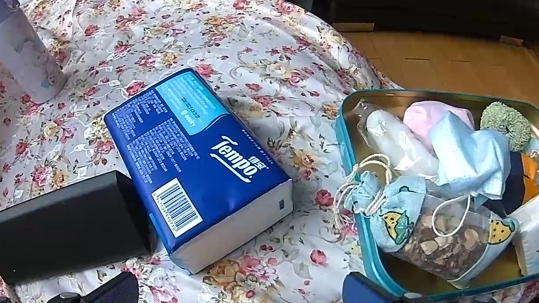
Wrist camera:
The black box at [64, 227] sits 8.9 in from the camera.
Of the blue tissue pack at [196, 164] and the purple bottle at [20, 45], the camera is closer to the blue tissue pack.
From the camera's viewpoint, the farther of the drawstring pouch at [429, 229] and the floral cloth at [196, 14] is the floral cloth.
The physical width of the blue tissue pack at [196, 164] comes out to 3.5 in.
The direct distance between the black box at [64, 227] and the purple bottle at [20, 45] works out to 10.4 in.
